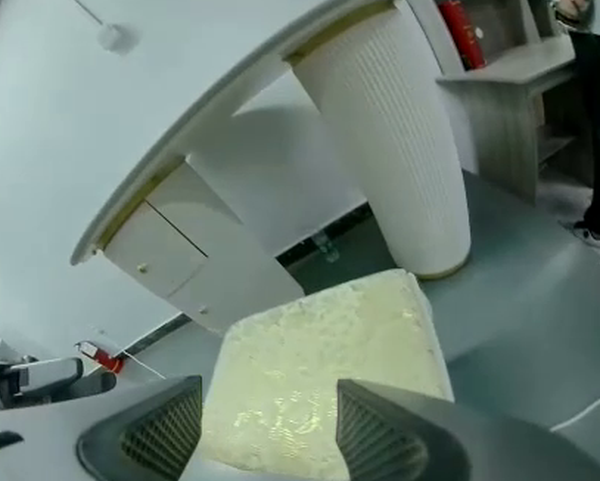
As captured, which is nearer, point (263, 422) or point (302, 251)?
point (263, 422)

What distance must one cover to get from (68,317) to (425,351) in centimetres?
200.6

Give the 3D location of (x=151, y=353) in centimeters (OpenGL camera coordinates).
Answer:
(-102.5, -76.8, -120.1)

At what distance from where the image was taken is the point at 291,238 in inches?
39.06

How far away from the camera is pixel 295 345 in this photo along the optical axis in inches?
11.22

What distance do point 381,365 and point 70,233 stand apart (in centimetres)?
121.3

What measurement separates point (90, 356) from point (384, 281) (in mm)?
2257

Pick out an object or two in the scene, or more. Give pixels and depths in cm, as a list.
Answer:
- stool (328,359): 25.0 cm

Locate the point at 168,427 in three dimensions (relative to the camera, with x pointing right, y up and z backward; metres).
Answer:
(-0.044, -0.065, -0.053)

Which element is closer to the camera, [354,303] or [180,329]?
[354,303]

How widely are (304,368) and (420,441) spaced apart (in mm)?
244

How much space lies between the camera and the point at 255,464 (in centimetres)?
18.5

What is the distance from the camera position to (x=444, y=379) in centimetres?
18.5

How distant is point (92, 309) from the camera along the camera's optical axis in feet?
3.294

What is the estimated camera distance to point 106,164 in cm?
57.5

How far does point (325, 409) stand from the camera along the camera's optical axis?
206 millimetres

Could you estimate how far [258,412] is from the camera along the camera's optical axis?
23.6 cm

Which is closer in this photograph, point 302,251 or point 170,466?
point 170,466
